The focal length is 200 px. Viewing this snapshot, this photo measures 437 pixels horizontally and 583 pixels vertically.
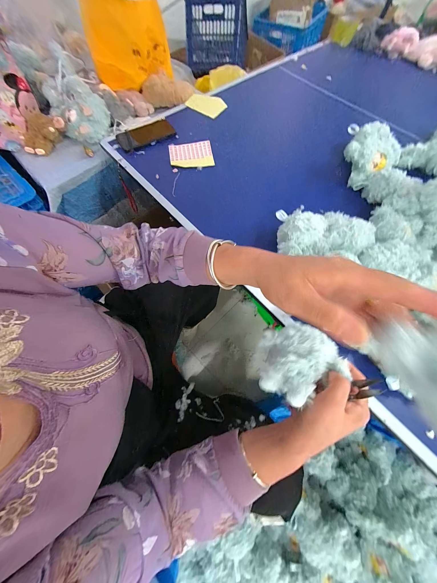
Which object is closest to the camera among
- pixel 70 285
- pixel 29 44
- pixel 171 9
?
pixel 70 285

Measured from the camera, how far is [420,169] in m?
0.532

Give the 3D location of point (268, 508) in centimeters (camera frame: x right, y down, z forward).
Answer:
(7.9, 34.1, 31.3)

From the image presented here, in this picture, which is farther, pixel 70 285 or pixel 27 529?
pixel 70 285

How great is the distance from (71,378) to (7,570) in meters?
0.137

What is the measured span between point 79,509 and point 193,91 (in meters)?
0.976

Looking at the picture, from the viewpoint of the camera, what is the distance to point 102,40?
0.539m

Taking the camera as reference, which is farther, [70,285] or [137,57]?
[137,57]

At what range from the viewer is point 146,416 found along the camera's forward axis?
411mm

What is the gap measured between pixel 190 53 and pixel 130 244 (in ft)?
4.938

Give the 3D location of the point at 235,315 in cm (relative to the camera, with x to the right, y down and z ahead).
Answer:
(7.9, 11.3, 93.9)

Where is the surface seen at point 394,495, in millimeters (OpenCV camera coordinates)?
(560, 650, 631)

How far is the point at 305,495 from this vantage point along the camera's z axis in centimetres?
55.7

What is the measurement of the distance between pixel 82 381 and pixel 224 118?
2.661ft

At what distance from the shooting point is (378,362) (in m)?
0.345

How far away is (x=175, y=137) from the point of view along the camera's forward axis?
580mm

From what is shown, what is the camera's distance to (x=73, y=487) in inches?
8.17

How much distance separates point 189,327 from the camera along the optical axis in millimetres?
800

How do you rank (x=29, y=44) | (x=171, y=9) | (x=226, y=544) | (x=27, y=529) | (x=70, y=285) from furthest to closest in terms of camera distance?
(x=171, y=9) → (x=29, y=44) → (x=226, y=544) → (x=70, y=285) → (x=27, y=529)

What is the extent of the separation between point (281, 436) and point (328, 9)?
2.790 meters

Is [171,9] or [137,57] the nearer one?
[137,57]

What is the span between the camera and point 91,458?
0.235 meters

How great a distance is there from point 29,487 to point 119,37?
930 millimetres
